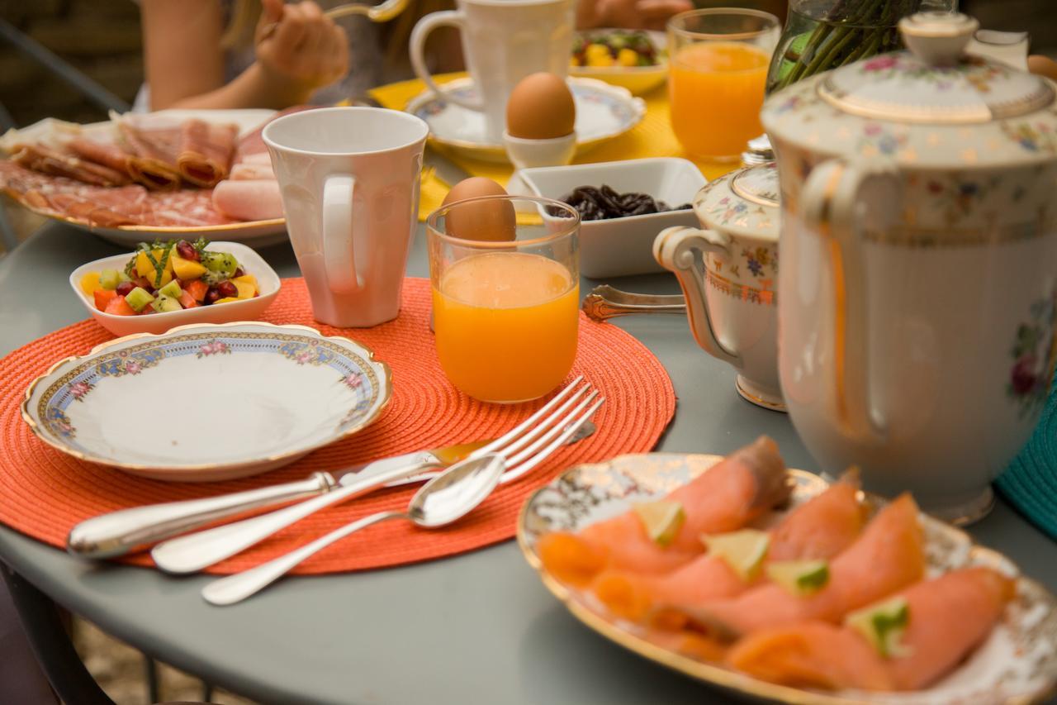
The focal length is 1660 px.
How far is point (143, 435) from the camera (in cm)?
70.4
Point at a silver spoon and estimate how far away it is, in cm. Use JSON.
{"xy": [419, 512], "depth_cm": 65.3}
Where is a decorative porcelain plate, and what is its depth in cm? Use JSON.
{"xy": [210, 399], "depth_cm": 73.1}
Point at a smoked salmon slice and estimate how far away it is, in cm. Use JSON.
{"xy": [859, 663], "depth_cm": 52.8}
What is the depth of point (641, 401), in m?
0.750
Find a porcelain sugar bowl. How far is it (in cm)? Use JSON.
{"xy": [733, 276], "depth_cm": 71.6}
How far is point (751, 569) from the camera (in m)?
0.560
